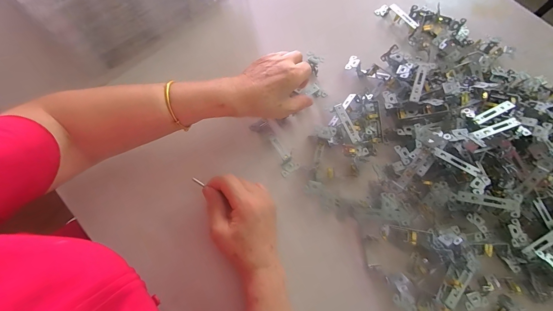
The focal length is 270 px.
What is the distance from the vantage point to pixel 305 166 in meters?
0.428

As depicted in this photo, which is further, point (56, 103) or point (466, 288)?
point (466, 288)

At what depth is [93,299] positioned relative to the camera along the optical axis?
0.224 metres

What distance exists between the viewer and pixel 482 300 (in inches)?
14.14

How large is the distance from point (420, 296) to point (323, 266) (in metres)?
0.132

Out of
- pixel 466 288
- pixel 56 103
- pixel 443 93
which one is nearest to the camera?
pixel 56 103

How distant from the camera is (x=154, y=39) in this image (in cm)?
48.4

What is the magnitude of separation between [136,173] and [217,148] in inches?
5.10

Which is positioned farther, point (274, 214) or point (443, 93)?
point (443, 93)

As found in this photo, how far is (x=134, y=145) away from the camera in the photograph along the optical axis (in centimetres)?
36.0

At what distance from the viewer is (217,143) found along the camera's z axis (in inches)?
17.52

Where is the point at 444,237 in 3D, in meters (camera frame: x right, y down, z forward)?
(0.230, 0.113, 0.368)

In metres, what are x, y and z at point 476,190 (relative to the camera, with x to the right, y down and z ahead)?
(0.278, 0.049, 0.374)

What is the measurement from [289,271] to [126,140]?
0.286 meters

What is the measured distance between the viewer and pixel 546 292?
36.9 centimetres

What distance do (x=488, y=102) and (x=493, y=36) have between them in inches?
7.49

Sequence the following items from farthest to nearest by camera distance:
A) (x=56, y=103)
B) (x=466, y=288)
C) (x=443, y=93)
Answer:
1. (x=443, y=93)
2. (x=466, y=288)
3. (x=56, y=103)

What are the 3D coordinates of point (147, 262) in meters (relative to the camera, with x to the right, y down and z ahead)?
(-0.185, 0.154, 0.385)

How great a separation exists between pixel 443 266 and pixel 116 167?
49.8 cm

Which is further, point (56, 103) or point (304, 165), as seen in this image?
point (304, 165)

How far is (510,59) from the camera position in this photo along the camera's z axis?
0.499m

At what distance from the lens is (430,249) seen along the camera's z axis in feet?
1.238

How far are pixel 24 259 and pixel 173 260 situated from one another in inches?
7.81
